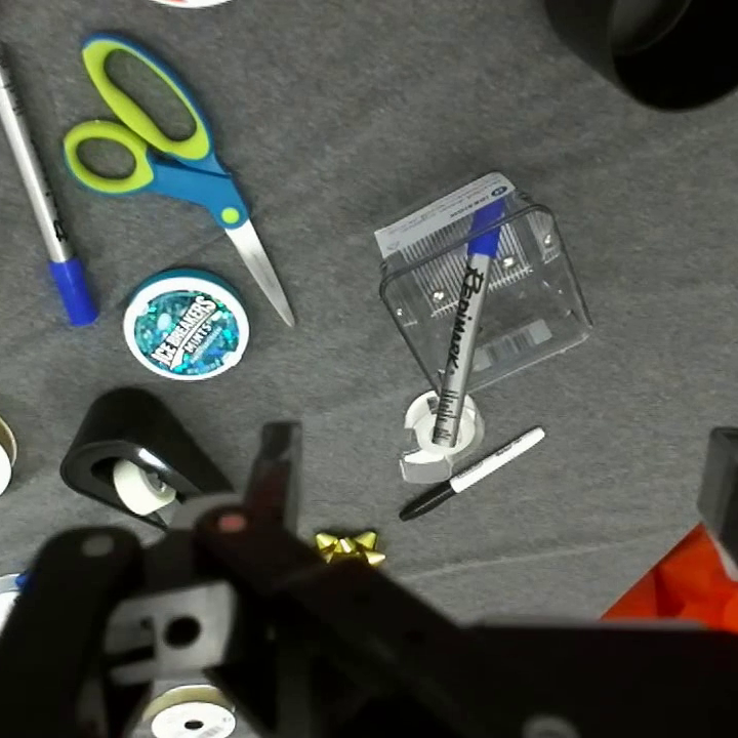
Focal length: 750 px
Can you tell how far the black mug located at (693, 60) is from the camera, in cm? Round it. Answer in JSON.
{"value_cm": 37}
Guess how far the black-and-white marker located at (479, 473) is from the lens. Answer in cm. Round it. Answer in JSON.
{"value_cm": 61}
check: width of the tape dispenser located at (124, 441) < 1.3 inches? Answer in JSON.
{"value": false}
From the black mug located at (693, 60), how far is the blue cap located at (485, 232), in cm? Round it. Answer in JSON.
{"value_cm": 13}
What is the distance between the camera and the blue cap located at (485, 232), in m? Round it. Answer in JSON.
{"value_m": 0.44}
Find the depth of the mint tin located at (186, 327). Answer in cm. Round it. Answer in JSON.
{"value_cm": 48}
